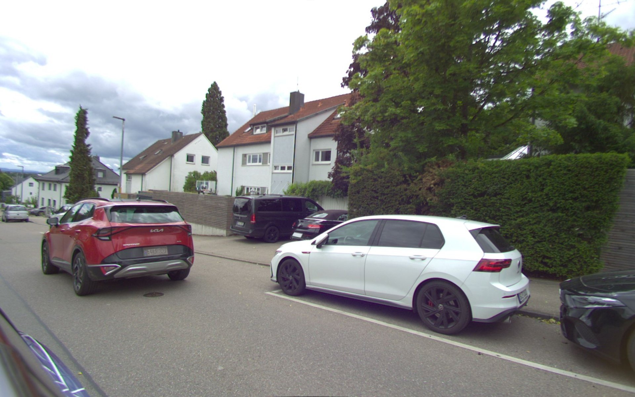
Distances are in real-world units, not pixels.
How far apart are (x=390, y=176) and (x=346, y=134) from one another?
7.18m

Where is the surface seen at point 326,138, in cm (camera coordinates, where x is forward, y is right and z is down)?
(2189, 95, -383)

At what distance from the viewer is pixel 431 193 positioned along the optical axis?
862 cm

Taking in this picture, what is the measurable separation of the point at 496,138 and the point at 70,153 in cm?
4542

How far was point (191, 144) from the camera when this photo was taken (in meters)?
38.9

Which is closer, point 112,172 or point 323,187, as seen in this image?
point 323,187

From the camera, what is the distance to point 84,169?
3954cm

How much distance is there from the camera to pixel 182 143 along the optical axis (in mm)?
40566

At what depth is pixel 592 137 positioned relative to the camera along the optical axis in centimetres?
1073

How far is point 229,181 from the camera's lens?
30711 millimetres

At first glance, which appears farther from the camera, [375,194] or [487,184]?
[375,194]

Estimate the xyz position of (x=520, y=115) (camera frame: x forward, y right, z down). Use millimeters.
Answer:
(9095, 5735, -2187)

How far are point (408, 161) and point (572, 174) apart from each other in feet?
11.9

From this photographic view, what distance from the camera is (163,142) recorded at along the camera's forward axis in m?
46.9

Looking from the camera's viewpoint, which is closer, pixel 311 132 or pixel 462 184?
pixel 462 184

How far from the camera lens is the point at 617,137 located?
10.3 metres

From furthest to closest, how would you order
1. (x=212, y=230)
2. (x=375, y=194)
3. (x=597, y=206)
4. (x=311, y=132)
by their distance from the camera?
1. (x=311, y=132)
2. (x=375, y=194)
3. (x=597, y=206)
4. (x=212, y=230)

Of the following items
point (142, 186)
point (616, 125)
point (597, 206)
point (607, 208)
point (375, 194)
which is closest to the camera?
point (607, 208)

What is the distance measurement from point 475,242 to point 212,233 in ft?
12.8

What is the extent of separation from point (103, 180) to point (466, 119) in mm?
66981

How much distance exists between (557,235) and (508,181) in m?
1.38

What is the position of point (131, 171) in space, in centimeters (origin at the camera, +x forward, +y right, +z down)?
(4082, -2245, -311)

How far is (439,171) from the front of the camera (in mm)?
8420
